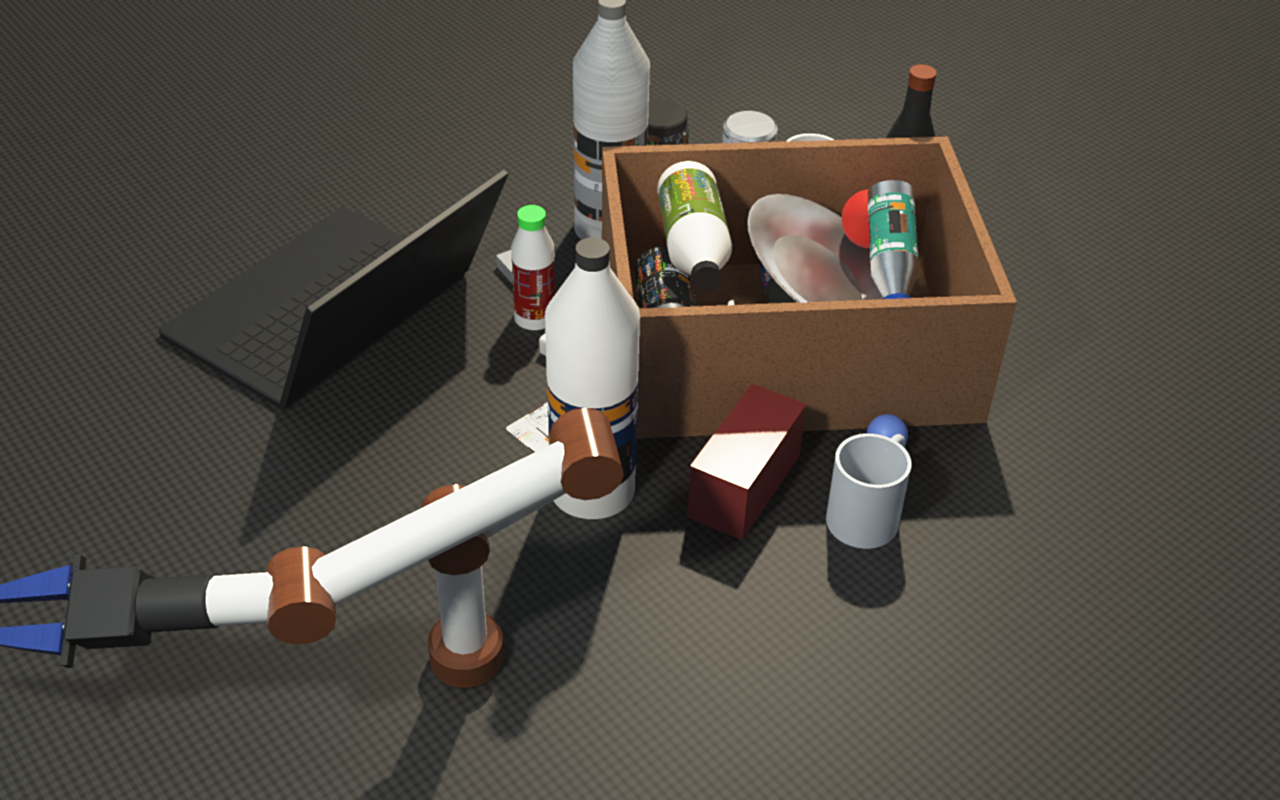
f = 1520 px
depth reading for the bottle at (595, 364) - 1.4 metres.
depth reading for point (368, 499) - 1.5 metres.
depth reading for point (247, 328) - 1.7 metres.
depth reading for point (122, 483) - 1.6 metres.
depth reading for point (473, 385) - 1.7 metres.
depth reading for the mug at (863, 503) - 1.5 metres.
distance camera to point (630, 363) - 1.4 metres.
